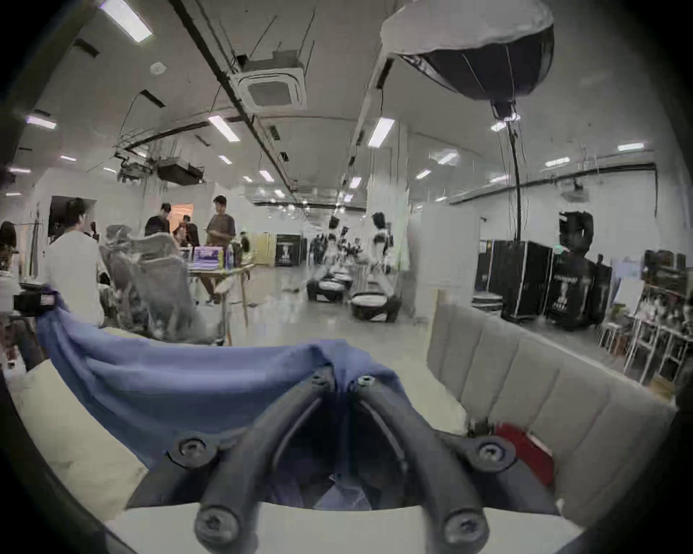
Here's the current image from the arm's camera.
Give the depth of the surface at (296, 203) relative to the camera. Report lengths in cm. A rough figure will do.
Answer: 665 centimetres.
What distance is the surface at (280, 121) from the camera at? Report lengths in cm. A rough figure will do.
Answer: 449 centimetres.
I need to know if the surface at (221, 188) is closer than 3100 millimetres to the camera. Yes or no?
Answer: No.
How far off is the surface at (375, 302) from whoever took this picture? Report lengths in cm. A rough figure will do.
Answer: 277 centimetres.
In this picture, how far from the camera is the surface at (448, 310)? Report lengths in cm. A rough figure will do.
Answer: 79 centimetres.
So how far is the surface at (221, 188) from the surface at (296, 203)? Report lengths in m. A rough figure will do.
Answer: 2.69 metres.
